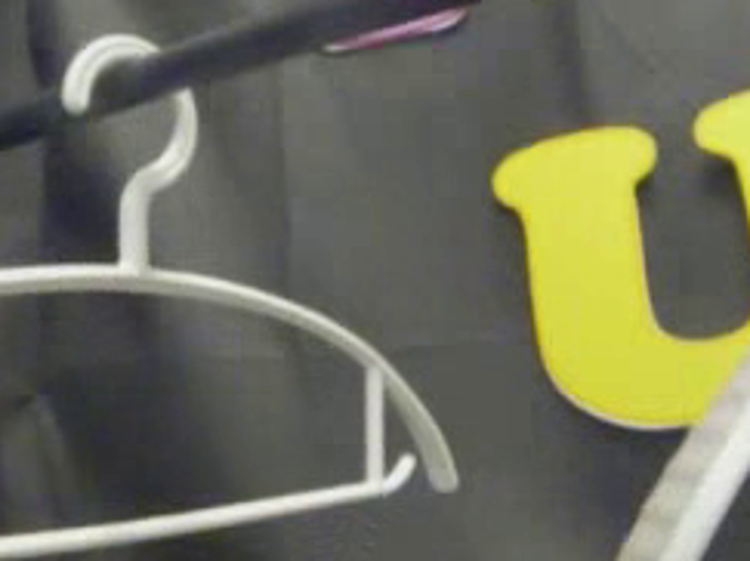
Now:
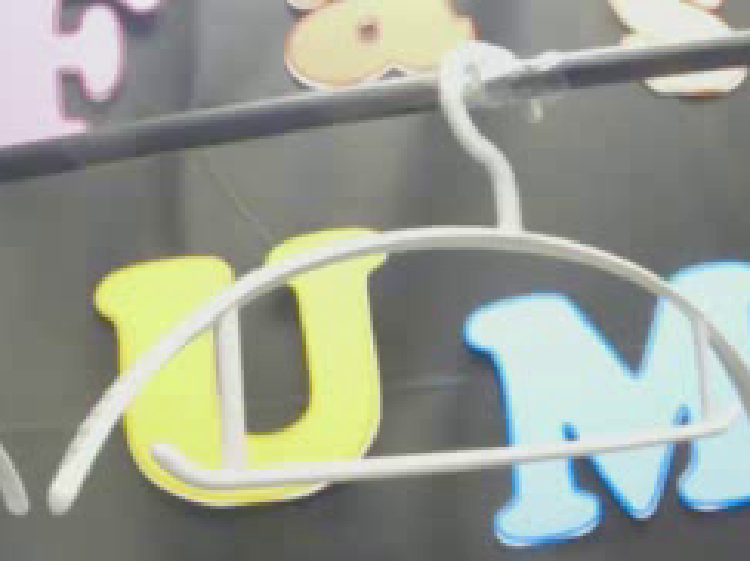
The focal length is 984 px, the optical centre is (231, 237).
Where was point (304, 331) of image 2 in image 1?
[747, 211]
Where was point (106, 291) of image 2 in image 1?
[507, 176]
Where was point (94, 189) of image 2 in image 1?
[481, 55]
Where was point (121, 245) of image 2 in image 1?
[520, 120]
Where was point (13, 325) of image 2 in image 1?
[399, 225]
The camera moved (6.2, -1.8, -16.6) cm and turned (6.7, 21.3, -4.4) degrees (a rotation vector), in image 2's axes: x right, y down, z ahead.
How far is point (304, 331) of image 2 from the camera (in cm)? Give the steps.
Match in image 1: (747, 211)
Lens distortion: too large to triangulate
Depth ≈ 105.7 cm
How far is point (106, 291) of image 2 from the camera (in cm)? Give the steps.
Match in image 1: (507, 176)
Lens distortion: too large to triangulate
Depth ≈ 110.4 cm
